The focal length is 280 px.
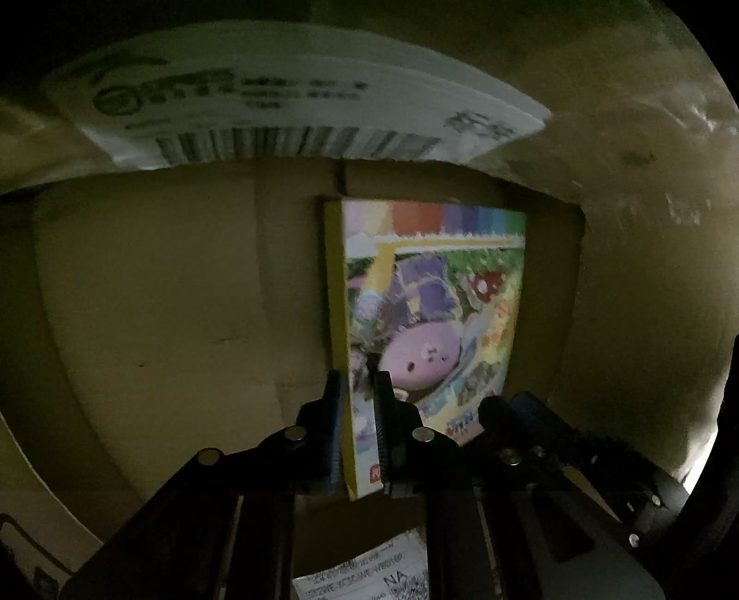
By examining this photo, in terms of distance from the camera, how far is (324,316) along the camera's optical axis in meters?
0.139

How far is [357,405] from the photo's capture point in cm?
13.4

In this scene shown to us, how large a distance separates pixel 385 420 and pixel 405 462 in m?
0.022

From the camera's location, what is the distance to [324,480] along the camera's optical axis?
0.063 m

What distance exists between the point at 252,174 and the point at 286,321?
7.0 cm

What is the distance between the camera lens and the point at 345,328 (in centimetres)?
12.1

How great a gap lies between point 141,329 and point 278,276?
70mm

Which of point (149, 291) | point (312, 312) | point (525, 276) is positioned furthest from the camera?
point (525, 276)

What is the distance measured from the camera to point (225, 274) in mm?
111

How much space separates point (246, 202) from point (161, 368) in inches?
3.38

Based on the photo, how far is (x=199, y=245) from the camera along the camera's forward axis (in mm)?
102

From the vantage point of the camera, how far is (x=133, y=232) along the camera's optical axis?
0.280ft

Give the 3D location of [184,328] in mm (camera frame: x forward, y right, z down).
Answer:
(108, -81, 9)

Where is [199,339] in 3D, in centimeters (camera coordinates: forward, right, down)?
(11.3, -7.6, 1.5)

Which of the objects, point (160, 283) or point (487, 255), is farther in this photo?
point (487, 255)

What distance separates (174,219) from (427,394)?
16.0cm

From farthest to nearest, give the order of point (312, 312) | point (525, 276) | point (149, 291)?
1. point (525, 276)
2. point (312, 312)
3. point (149, 291)

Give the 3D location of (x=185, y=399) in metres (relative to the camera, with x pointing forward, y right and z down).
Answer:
(0.115, -0.090, 0.046)

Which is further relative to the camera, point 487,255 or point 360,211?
point 487,255

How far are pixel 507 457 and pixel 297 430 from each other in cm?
6.4

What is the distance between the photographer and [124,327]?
0.092 m

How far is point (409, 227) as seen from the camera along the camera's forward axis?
0.402ft
